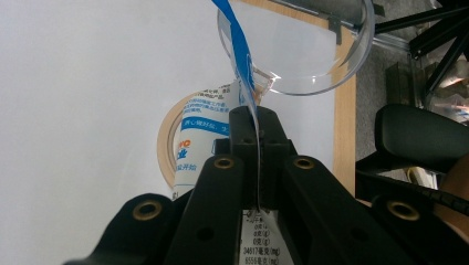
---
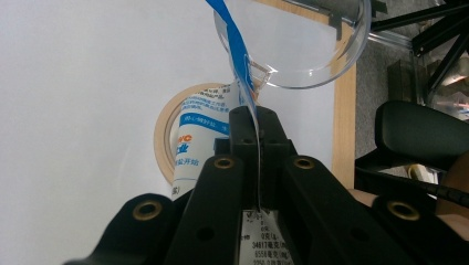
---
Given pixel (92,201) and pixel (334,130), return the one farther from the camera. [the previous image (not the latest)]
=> pixel (334,130)
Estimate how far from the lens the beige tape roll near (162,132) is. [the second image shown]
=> approximately 148 mm
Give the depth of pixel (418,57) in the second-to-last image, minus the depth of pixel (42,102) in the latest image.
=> 1119 mm
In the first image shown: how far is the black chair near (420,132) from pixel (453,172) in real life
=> approximately 68 mm
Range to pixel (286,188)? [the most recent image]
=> approximately 75 mm
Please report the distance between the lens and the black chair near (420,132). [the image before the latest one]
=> approximately 367 mm
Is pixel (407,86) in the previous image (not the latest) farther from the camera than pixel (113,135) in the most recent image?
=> yes
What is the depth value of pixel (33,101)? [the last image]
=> approximately 221 mm
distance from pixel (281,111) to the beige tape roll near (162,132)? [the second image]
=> approximately 166 mm
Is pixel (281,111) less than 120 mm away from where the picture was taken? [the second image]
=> no
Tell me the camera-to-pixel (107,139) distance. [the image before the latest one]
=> approximately 228 mm
